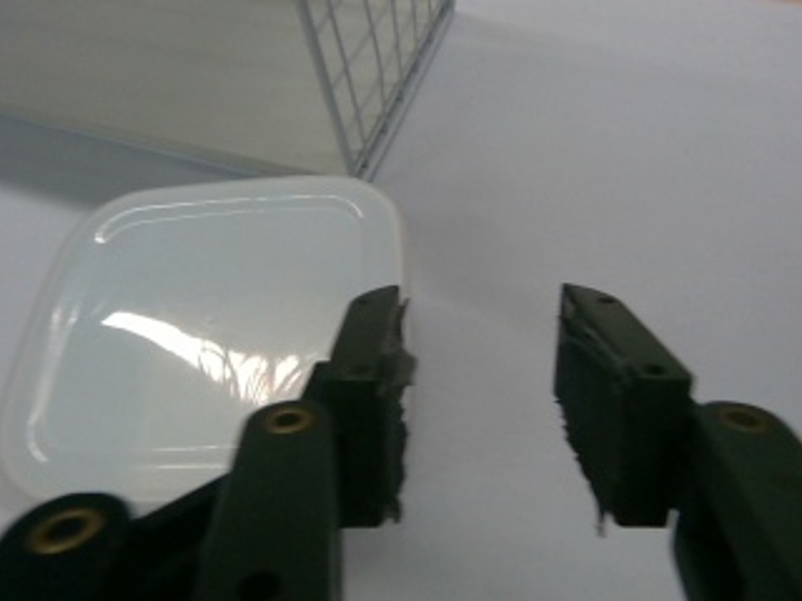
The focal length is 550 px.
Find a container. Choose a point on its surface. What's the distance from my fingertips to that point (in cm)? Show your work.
Where the fingertips would meet: at (478, 331), depth ~ 11.2 cm
Container: at (206, 339), depth ~ 17.7 cm
Forward = object depth - fingertip depth = 17.7 - 11.2 = 6.5 cm
Right of the fingertips ~ -8.3 cm
Down from the fingertips ~ 0.6 cm
Total distance = sqrt(forward**2 + right**2 + down**2) = sqrt(6.5**2 + (-8.3)**2 + 0.6**2) = 10.6 cm
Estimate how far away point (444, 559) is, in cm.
19.8
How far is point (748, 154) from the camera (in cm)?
27.3
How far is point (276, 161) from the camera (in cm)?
27.4
